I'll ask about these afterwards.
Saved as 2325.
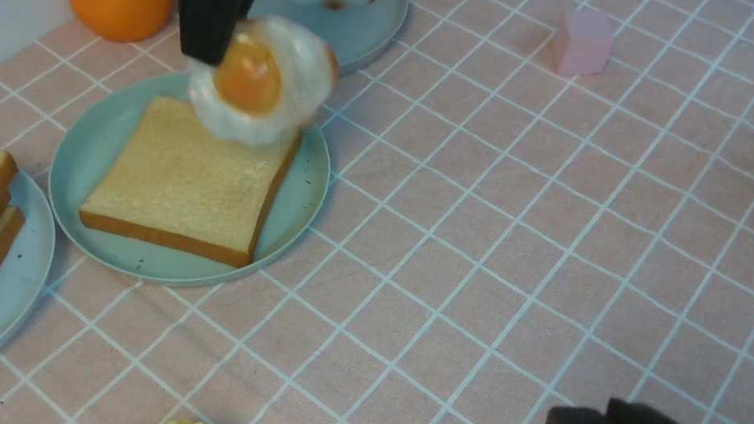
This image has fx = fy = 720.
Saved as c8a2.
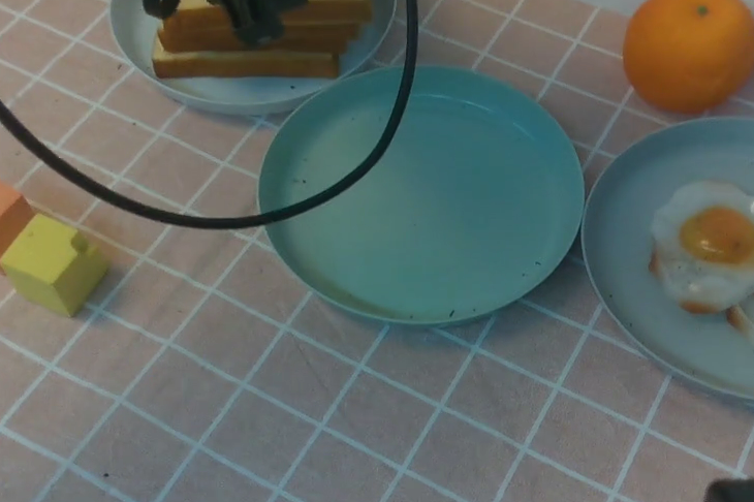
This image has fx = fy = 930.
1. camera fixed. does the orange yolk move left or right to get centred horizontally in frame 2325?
right
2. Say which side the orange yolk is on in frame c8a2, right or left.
right
